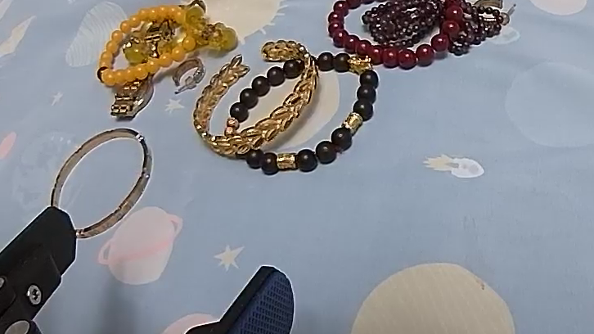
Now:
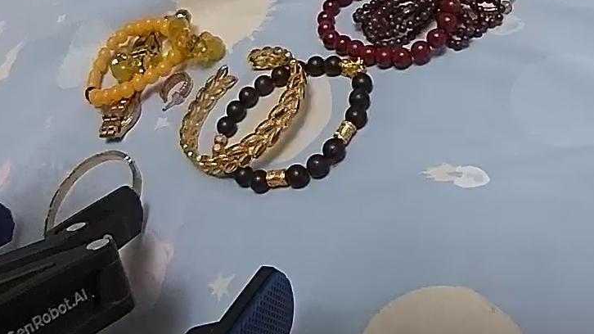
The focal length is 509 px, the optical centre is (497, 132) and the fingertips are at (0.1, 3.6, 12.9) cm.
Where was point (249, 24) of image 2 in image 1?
[262, 19]
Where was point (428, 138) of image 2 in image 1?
[428, 132]
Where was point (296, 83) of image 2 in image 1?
[309, 75]
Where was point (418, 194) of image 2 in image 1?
[417, 181]
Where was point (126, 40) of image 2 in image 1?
[139, 25]
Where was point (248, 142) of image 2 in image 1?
[261, 126]
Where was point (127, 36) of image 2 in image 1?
[140, 21]
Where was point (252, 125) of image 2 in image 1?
[265, 111]
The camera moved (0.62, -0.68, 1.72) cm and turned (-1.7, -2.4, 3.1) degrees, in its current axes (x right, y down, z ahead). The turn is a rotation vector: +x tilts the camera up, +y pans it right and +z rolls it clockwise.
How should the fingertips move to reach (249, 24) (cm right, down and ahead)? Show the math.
Match in image 1: (262, 19)
Lens distortion: large, but it mostly cancels out here
Without the rotation = (262, 19) rotated by (1.7, 2.4, -3.1) degrees = (280, 17)
Disparity in x = 280 - 249 = 31 px
Pixels from centre = 280 - 497 = -217 px
Depth = (focal length × move right - pixels from centre × move ahead) / disparity = (509 × 0.62 - (-217) × 1.72) / 31 = (315.58 - (-373.24)) / 31 = 688.82 / 31 = 22.2 cm
Right of the camera ≈ -12.0 cm
Down from the camera ≈ -5.2 cm
Offset = (right, down, depth) - fingertips = (-12.0, -5.2, 22.2) - (0.1, 3.6, 12.9) = (-12.1, -8.8, 9.3) cm
Would closing now pinch that exact spot? no
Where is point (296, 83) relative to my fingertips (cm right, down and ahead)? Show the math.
Match in image 1: (309, 75)
Lens distortion: large, but it mostly cancels out here
Without the rotation = (309, 75) rotated by (1.7, 2.4, -3.1) degrees = (329, 70)
Disparity in x = 329 - 296 = 33 px
Pixels from centre = 329 - 497 = -168 px
Depth = (focal length × move right - pixels from centre × move ahead) / disparity = (509 × 0.62 - (-168) × 1.72) / 33 = (315.58 - (-288.96)) / 33 = 604.54 / 33 = 18.3 cm
Right of the camera ≈ -7.6 cm
Down from the camera ≈ -1.9 cm
Offset = (right, down, depth) - fingertips = (-7.6, -1.9, 18.3) - (0.1, 3.6, 12.9) = (-7.7, -5.5, 5.4) cm
Would closing now pinch that exact spot? no
